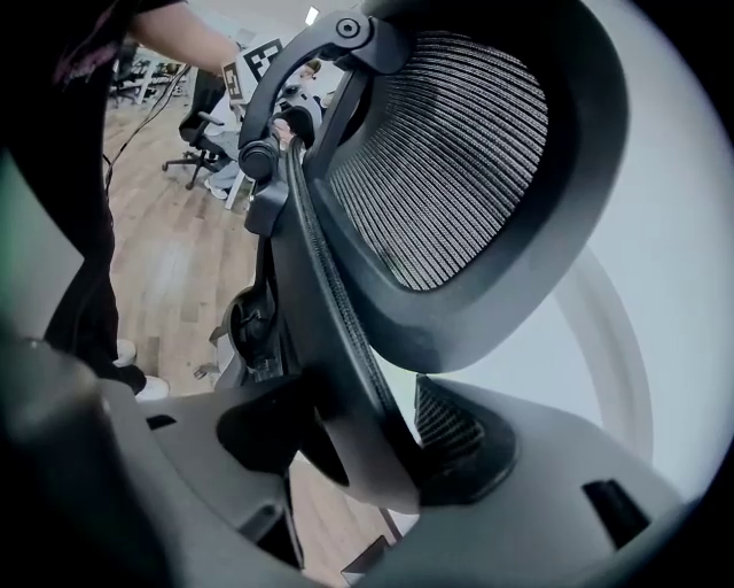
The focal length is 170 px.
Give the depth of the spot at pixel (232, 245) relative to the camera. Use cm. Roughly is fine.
Depth: 112 cm.

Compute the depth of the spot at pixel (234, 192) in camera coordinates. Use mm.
That's 1192 mm.

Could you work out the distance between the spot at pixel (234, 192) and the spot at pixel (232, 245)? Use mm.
That's roughly 543 mm.

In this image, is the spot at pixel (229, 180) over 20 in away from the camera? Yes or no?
Yes

